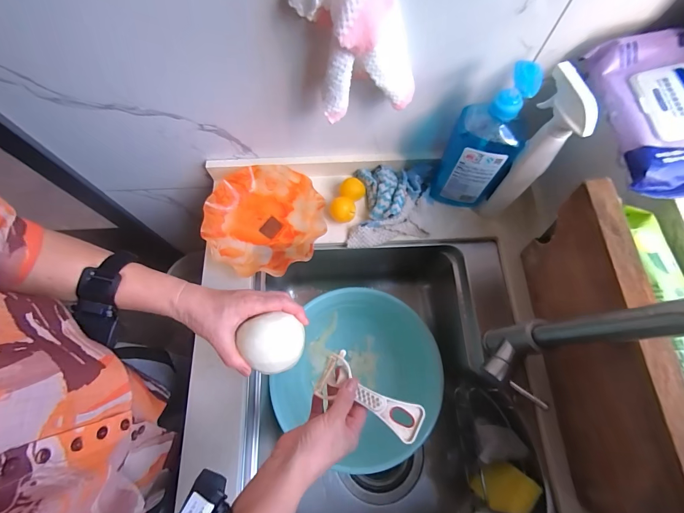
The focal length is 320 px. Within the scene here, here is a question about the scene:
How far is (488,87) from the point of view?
18.44 inches

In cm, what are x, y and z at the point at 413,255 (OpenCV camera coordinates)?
(16.0, -0.2, 71.0)

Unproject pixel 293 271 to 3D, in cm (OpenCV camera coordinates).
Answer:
(-11.3, 3.6, 74.4)

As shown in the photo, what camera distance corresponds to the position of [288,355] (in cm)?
37.9

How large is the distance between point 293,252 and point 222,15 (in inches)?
13.81

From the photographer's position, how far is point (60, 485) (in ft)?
0.789

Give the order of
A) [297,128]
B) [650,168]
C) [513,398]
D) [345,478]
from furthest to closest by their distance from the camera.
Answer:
[345,478] > [297,128] > [513,398] > [650,168]

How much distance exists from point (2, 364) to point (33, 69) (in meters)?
0.422

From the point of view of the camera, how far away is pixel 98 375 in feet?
0.919

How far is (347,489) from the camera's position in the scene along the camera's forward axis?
25.42 inches

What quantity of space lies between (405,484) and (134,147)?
83.2cm

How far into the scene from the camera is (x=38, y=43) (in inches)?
15.66

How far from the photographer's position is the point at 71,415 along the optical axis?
262mm

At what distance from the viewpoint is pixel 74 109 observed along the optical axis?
481 mm

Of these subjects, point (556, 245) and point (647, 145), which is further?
point (556, 245)

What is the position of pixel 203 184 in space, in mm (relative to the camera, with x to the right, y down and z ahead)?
(-296, -154, 682)

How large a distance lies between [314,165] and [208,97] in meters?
0.207

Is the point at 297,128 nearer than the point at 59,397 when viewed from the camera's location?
No

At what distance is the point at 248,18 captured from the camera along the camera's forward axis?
0.396m

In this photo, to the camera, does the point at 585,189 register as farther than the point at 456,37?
No

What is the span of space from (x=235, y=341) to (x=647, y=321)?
39.9cm

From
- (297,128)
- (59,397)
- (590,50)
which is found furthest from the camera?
(297,128)

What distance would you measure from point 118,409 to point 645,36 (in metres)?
0.710
